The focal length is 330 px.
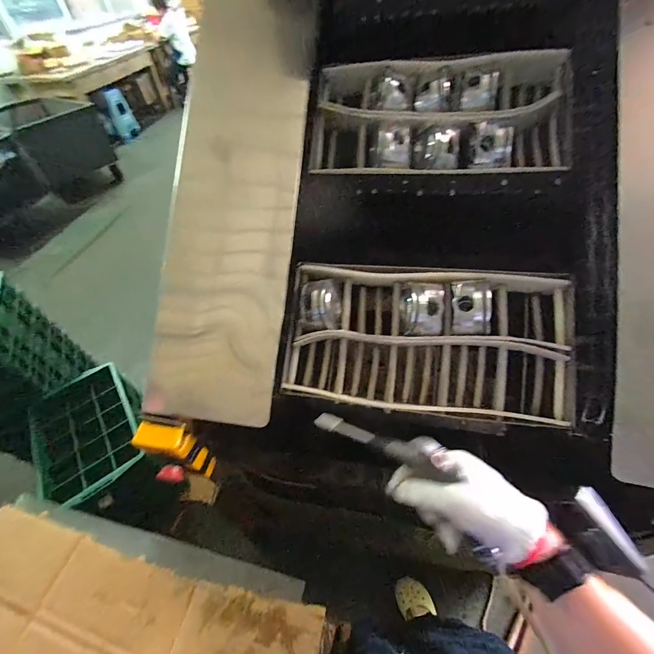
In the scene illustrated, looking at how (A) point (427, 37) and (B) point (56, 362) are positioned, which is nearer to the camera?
(A) point (427, 37)

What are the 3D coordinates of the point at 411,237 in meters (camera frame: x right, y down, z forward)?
(0.165, -0.173, 0.631)

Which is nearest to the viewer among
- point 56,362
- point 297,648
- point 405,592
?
point 297,648

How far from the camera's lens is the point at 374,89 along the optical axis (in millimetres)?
602

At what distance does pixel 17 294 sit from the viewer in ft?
4.406

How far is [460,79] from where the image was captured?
0.544 metres

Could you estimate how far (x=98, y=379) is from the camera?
130.8 centimetres

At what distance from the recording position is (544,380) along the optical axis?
50.6 cm

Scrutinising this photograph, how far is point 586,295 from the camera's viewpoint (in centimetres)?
50.3

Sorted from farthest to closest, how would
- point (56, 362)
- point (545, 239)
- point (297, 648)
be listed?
point (56, 362) > point (545, 239) > point (297, 648)

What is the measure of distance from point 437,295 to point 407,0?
0.609 m

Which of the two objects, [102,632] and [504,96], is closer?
[102,632]

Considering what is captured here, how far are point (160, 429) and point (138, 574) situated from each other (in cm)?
19.8

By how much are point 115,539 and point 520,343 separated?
2.211 feet

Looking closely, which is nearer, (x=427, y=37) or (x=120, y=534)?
(x=120, y=534)

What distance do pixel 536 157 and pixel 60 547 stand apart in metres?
1.072

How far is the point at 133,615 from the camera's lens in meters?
0.427

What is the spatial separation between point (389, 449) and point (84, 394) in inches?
54.81

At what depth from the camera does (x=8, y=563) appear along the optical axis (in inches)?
20.68

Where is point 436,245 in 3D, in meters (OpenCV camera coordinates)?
(0.211, -0.157, 0.627)

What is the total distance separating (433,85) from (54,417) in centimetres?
157.3

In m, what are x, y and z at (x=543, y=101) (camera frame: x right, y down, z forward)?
(0.351, -0.365, 0.527)

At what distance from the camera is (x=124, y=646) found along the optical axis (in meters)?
0.403
